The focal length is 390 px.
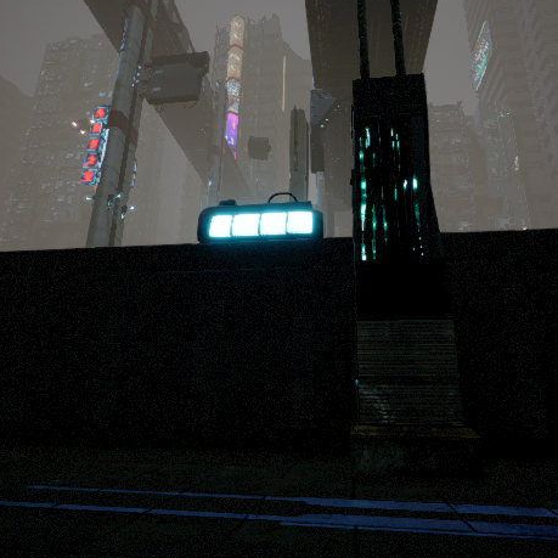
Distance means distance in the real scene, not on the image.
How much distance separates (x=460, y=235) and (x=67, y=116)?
95672 millimetres

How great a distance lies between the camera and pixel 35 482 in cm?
213

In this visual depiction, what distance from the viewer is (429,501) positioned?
176cm

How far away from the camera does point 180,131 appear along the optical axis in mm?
44130

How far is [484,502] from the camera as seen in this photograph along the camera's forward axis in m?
1.74

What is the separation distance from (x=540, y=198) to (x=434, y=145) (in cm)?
1862

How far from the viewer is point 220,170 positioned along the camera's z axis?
4000 centimetres

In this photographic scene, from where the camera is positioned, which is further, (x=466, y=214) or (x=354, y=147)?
(x=466, y=214)

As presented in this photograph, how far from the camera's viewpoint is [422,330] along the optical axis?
2.58m

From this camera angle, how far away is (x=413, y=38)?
1852 centimetres

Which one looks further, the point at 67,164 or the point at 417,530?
the point at 67,164

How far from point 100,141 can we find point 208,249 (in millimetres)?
22343

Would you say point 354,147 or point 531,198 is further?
point 531,198

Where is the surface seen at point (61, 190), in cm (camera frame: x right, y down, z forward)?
(-3928, -1605, 7222)

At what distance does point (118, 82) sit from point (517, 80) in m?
70.5

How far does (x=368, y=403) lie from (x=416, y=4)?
2000 centimetres

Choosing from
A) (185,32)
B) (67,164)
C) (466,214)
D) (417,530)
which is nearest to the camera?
(417,530)

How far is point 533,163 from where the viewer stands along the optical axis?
62.0 meters

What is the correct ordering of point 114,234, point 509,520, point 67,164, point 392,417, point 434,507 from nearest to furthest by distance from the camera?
point 509,520
point 434,507
point 392,417
point 114,234
point 67,164

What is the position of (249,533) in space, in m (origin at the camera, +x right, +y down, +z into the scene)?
(-0.10, 0.87, 1.33)

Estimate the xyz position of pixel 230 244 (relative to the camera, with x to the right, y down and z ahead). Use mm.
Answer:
(-494, -349, 4033)

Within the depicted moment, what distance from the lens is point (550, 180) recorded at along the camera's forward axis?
59860 millimetres

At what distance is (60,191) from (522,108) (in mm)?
82109
